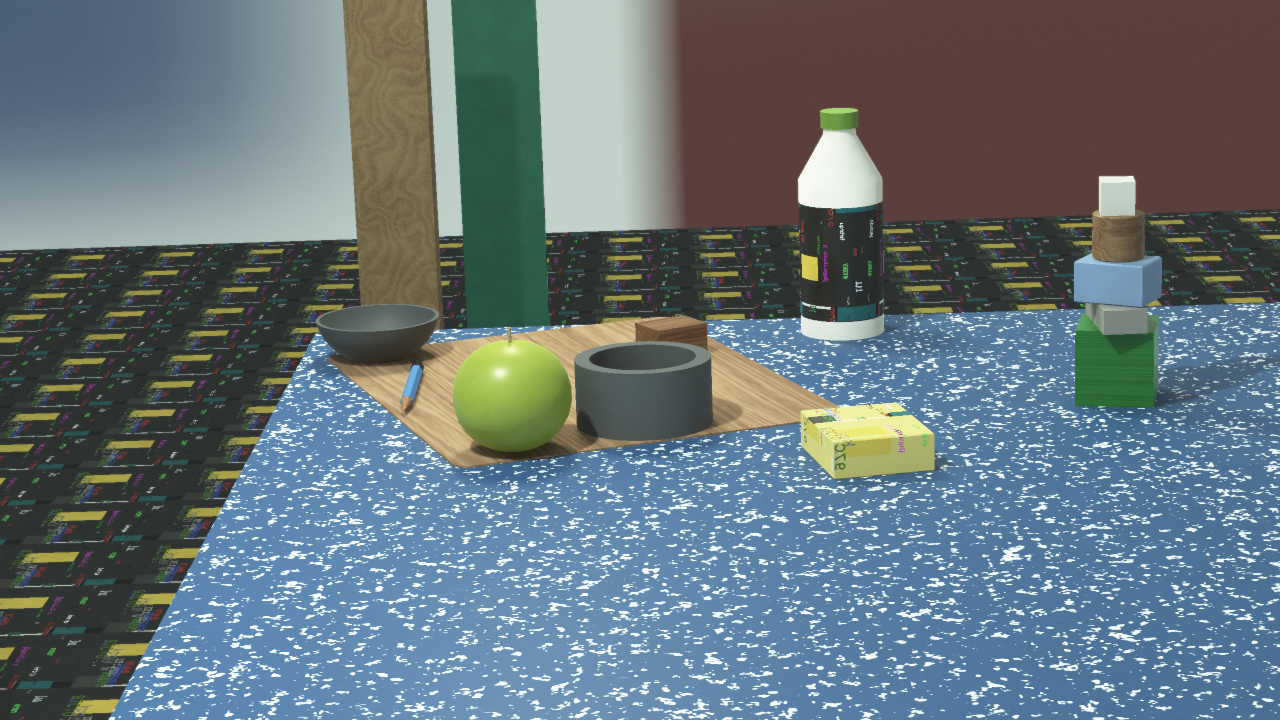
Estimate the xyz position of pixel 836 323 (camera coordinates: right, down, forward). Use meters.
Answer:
(0.157, -0.029, 2.131)

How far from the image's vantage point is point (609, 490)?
1747 millimetres

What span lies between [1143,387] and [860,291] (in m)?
0.301

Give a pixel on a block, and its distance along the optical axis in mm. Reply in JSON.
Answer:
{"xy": [1117, 196], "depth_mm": 1888}

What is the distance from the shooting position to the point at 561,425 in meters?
1.831

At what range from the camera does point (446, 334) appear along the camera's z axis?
2201mm

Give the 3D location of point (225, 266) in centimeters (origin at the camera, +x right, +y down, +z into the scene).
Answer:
(-98.1, -22.1, 632.1)

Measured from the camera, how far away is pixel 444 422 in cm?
192.3

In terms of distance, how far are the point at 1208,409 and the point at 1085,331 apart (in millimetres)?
102

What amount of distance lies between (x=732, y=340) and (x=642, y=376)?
0.310 metres

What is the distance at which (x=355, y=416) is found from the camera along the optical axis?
1.953m

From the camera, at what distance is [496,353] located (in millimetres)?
1815

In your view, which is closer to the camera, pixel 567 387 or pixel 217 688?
pixel 217 688

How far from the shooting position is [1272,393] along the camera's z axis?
1929 mm

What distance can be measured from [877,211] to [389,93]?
5.804ft

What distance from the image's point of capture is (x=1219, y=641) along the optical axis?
1.432 m

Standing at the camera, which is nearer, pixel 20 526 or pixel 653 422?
pixel 653 422

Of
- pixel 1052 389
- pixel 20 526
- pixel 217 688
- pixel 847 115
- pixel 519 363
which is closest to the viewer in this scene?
pixel 217 688
